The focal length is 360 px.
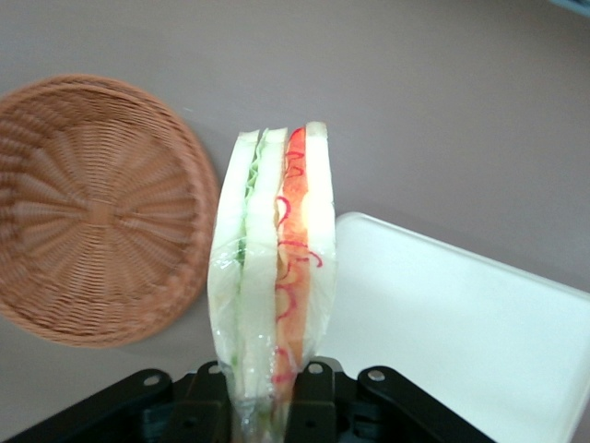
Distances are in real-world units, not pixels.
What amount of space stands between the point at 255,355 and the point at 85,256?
0.39 metres

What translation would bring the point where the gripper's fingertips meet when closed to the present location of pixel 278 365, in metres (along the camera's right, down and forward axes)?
(0.006, -0.009, -0.051)

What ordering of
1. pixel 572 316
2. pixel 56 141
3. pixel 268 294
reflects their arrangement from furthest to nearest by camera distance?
1. pixel 572 316
2. pixel 56 141
3. pixel 268 294

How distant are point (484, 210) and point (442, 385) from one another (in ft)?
0.74

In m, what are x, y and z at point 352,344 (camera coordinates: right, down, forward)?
(0.069, 0.148, 0.446)

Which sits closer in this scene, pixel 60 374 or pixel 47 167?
pixel 47 167

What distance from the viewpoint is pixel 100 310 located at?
16.60 inches

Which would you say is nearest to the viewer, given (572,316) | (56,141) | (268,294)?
(268,294)

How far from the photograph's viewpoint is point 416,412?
0.09m

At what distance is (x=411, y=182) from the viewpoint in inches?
17.09

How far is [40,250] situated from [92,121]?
0.545ft

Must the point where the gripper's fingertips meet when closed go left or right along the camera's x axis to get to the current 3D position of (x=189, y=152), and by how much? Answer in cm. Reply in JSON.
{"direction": "left", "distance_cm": 10.1}

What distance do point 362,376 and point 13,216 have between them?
0.47 meters

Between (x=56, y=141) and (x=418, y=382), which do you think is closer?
(x=56, y=141)

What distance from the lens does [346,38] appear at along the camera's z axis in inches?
16.57

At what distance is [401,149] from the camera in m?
0.43

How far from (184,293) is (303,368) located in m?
0.30

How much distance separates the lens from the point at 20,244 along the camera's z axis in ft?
1.38

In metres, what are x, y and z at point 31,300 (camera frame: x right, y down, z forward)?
(-0.304, 0.085, 0.407)

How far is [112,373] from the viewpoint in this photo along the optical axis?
44.7 cm

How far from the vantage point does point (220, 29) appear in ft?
1.37

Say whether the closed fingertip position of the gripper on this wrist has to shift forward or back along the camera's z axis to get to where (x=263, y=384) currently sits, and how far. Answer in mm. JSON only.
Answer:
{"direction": "back", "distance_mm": 54}

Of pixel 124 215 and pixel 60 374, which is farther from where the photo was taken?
pixel 60 374

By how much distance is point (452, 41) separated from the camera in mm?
422

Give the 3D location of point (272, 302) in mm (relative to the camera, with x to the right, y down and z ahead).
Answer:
(-8, 25, 120)

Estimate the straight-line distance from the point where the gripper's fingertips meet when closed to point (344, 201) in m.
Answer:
0.29

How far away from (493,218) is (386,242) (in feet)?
0.45
